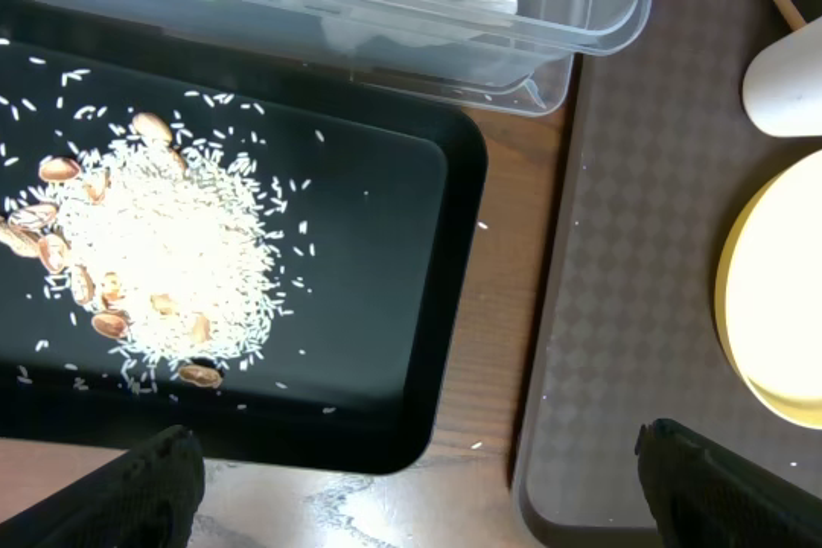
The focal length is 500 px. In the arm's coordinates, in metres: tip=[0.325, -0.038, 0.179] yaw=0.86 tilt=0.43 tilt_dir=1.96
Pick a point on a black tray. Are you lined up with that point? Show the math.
Black tray: at (393, 168)
Where the gripper would land: (346, 309)
Offset right in the image ≈ 0.025 m
Offset up in the image ≈ 0.078 m
Image right, in the arm's axes = (cos(yaw), sin(yaw)) = (cos(0.86), sin(0.86)) = (0.652, 0.758)
Image up, in the arm's axes = (-sin(yaw), cos(yaw)) = (-0.758, 0.652)
Move = offset right * image right + offset up * image up = 0.025 * (0.652, 0.758) + 0.078 * (-0.758, 0.652) = (-0.043, 0.070) m
New position = tip + move = (0.325, -0.038) + (-0.043, 0.070) = (0.282, 0.032) m
Length of the move = sqrt((-0.043)^2 + 0.070^2) = 0.082 m
Lined up (within 0.02 m)? 0.082 >= 0.02, so no
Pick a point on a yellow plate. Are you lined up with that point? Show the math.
Yellow plate: at (806, 296)
Where the gripper would land: (346, 309)
Offset right in the image ≈ 0.305 m
Offset up in the image ≈ 0.005 m
Image right, in the arm's axes = (cos(yaw), sin(yaw)) = (cos(0.86), sin(0.86)) = (0.652, 0.758)
Image up, in the arm's axes = (-sin(yaw), cos(yaw)) = (-0.758, 0.652)
Move = offset right * image right + offset up * image up = 0.305 * (0.652, 0.758) + 0.005 * (-0.758, 0.652) = (0.195, 0.234) m
New position = tip + move = (0.325, -0.038) + (0.195, 0.234) = (0.520, 0.196) m
Length of the move = sqrt(0.195^2 + 0.234^2) = 0.305 m
Lined up (within 0.02 m)? 0.305 >= 0.02, so no
